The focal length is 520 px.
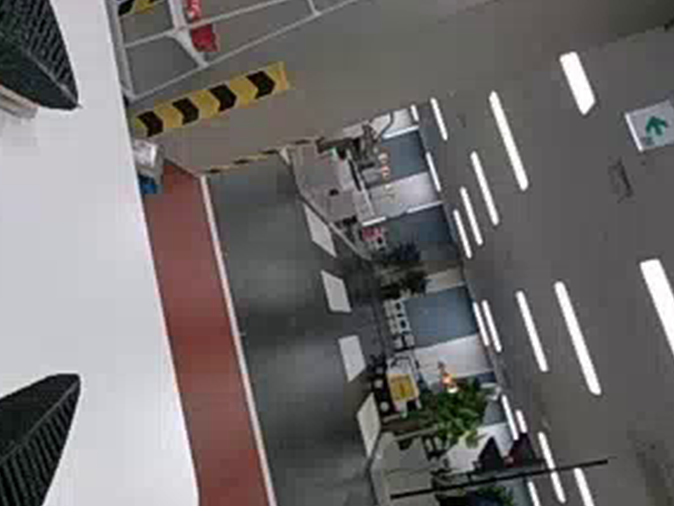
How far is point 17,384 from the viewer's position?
329 mm

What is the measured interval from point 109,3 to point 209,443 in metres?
2.121

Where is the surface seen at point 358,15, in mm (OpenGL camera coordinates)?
(89, 1037, -2226)

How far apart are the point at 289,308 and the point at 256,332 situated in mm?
1120

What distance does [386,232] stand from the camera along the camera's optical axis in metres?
13.460

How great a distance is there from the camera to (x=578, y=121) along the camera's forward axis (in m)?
4.334

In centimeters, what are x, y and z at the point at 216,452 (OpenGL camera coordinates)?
(-57.0, -93.9, -238.4)

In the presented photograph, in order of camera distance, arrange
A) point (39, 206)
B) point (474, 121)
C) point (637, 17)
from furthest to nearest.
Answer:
point (474, 121) > point (637, 17) > point (39, 206)

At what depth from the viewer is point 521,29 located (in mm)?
2442

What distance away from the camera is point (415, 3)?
2.190 metres

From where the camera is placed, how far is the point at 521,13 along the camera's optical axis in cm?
230.3

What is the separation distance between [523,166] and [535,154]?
1.968ft

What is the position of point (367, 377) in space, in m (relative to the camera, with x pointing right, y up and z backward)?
(0.481, -2.051, -8.647)

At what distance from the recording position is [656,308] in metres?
4.009

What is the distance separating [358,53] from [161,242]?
4.138ft

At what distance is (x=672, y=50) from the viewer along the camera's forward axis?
9.341 feet

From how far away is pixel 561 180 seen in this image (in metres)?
5.175

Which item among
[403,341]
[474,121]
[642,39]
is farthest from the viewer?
[403,341]

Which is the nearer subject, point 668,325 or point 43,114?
point 43,114

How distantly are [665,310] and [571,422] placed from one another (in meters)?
4.536

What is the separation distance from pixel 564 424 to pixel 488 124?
4.668 meters

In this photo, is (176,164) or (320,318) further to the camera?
(320,318)

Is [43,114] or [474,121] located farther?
[474,121]
